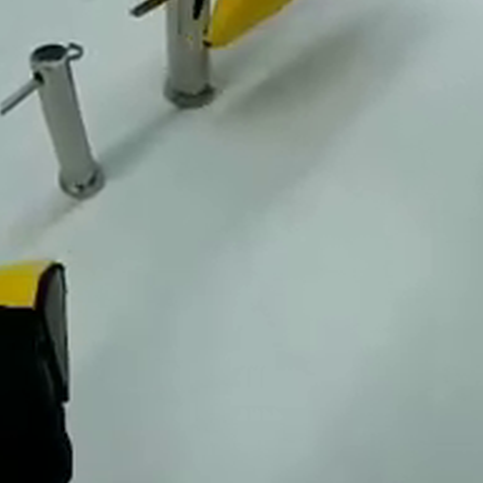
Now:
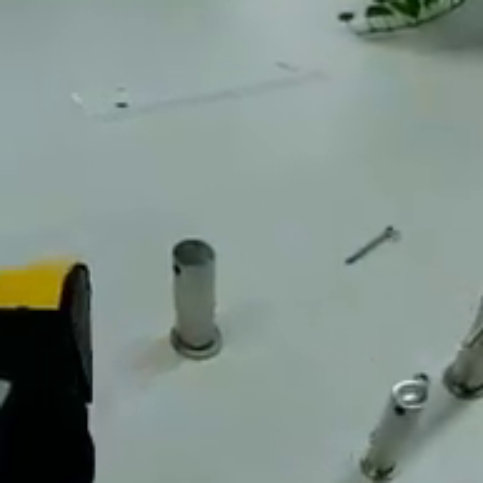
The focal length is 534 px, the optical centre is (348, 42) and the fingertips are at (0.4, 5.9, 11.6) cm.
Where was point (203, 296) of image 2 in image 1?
out of view
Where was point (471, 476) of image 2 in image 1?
[185, 190]
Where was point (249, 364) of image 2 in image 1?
out of view
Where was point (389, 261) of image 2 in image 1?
out of view
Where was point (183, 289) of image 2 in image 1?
out of view
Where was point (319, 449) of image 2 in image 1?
[29, 166]
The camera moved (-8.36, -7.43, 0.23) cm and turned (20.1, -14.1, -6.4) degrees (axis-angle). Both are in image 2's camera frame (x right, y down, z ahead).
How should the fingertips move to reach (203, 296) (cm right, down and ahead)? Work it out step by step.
Same point in image 1: out of view, so can't triangulate
Depth by eye: about 21.8 cm
Right of the camera: about -6.7 cm
Down from the camera: about 11.6 cm
Offset = (right, down, depth) - fingertips = (-6.7, 11.6, 21.8) - (0.4, 5.9, 11.6) = (-7.1, 5.7, 10.2) cm
Between the fingers? no
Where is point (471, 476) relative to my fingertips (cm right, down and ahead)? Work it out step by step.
Same point in image 1: (185, 190)
Lens distortion: too large to triangulate
Depth by eye: about 17.5 cm
Right of the camera: about 5.5 cm
Down from the camera: about 19.5 cm
Offset = (right, down, depth) - fingertips = (5.5, 19.5, 17.5) - (0.4, 5.9, 11.6) = (5.1, 13.6, 5.9) cm
Between the fingers? no
